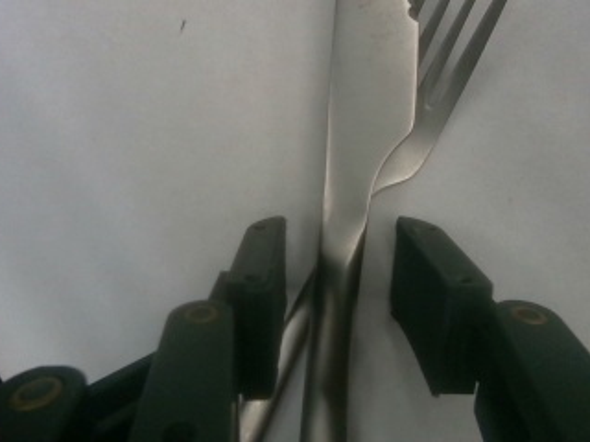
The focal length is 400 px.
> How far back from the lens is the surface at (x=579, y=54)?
Approximately 10.5 cm.
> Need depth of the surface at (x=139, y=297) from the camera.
Approximately 11.8 cm.
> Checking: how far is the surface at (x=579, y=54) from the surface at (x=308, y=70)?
Approximately 7.3 cm.
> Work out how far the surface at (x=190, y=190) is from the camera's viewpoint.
Approximately 11.6 cm.
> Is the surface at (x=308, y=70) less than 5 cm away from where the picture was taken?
No.
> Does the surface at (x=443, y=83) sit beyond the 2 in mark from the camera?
Yes.
